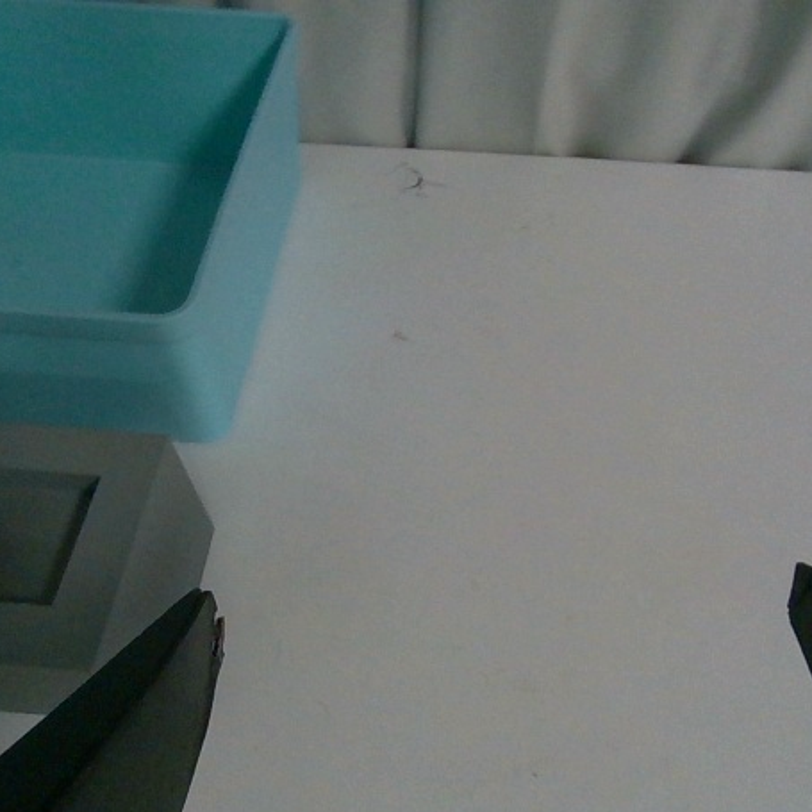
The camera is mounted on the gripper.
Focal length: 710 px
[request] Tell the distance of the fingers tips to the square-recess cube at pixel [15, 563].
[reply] 206 millimeters, roughly.
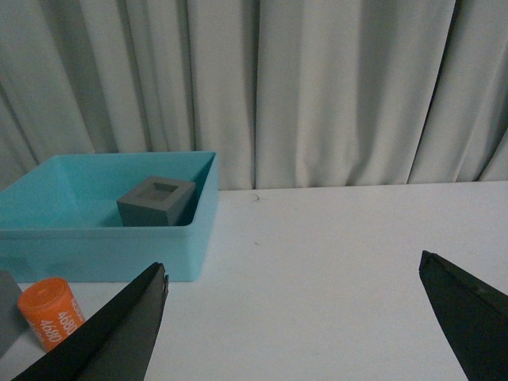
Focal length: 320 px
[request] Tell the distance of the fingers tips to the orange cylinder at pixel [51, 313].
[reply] 327 millimeters, roughly.
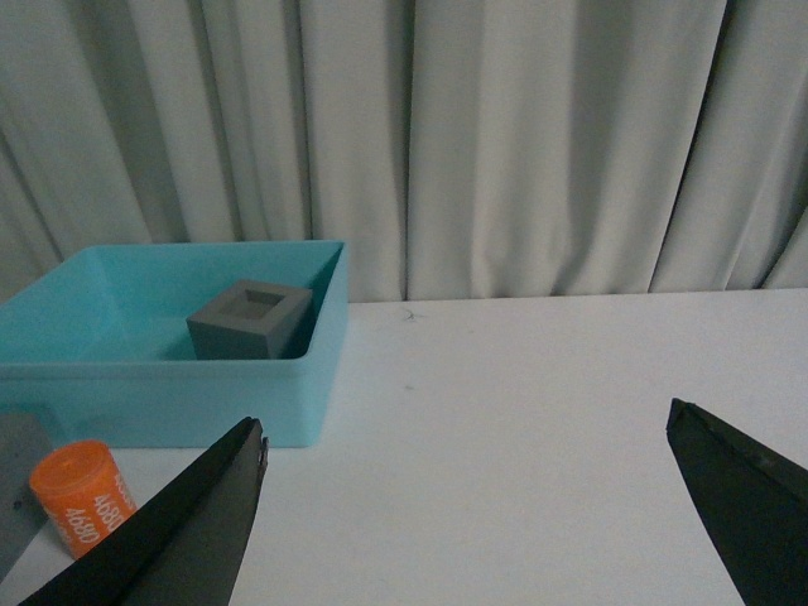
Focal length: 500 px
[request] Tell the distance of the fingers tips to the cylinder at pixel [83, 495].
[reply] 327 millimeters, roughly.
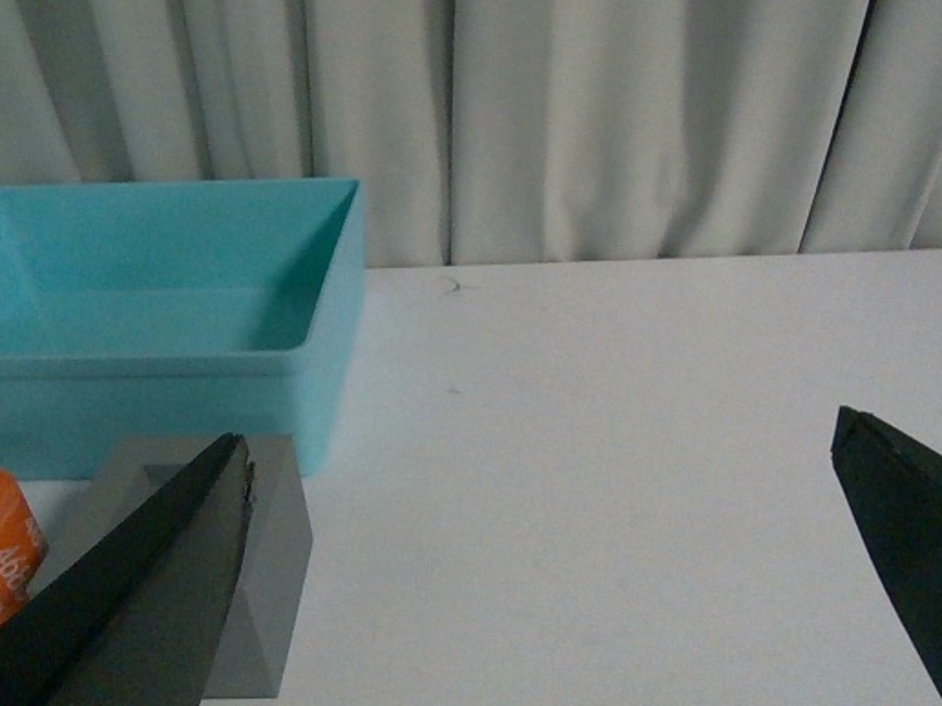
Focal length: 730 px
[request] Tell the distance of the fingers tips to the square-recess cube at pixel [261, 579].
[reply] 255 millimeters, roughly.
